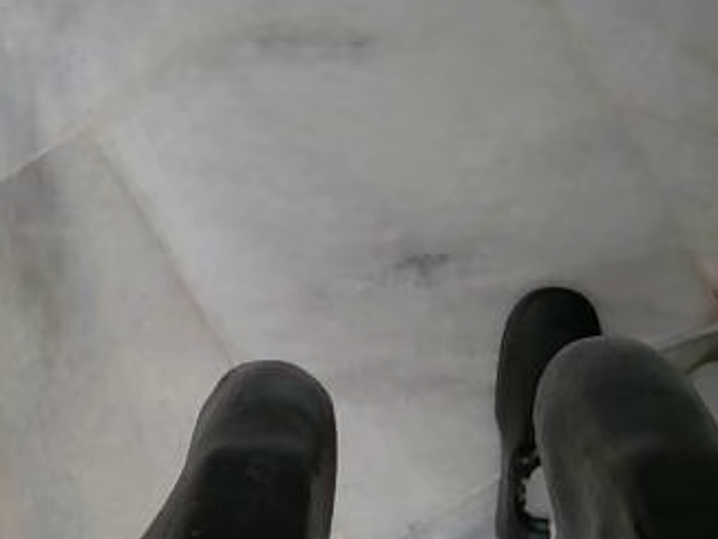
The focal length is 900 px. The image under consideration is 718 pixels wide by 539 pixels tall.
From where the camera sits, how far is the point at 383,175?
64.7 centimetres

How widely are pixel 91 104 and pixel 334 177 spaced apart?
185 millimetres

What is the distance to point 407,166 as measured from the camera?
645 mm

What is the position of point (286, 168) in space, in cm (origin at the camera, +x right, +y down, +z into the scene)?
(-5.2, -7.1, 65.5)

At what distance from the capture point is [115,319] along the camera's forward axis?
669 mm

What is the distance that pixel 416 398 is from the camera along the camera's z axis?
646 millimetres

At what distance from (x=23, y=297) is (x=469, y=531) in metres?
0.374

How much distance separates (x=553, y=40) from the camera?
2.077 feet

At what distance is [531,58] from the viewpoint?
0.634m

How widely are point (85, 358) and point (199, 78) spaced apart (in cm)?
22.3

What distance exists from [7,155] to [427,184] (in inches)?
12.17

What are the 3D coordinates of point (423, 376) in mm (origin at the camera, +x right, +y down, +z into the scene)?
(46, 78, 645)

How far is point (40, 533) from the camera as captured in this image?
677 mm

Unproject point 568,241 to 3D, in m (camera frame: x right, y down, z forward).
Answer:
(0.148, -0.019, 0.634)

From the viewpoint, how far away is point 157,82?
2.175 feet

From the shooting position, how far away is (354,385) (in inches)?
25.61

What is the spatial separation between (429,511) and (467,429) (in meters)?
0.067

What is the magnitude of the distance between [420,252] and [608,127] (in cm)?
15.6
